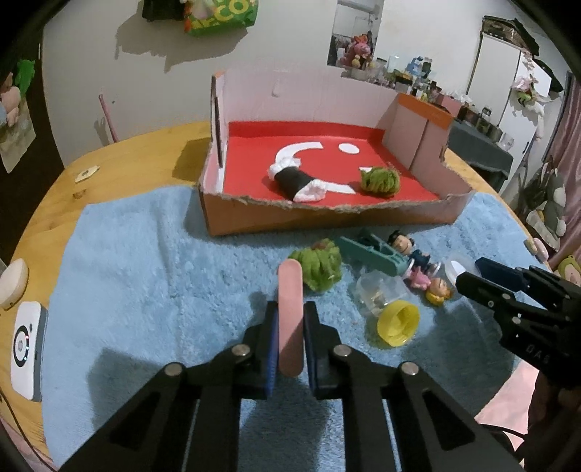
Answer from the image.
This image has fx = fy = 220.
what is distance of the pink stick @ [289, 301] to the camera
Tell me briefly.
About 11.0 centimeters.
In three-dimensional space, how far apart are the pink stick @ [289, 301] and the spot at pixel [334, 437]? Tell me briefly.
Straight line: 8.7 centimeters.
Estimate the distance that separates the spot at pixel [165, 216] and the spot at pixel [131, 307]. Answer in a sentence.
They're about 9.0 centimeters apart.
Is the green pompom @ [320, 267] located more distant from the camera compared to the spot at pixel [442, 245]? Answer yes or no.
no
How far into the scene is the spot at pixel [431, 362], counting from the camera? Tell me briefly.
Approximately 12.3 centimeters.
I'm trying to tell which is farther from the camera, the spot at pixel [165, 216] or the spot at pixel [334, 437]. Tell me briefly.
the spot at pixel [165, 216]
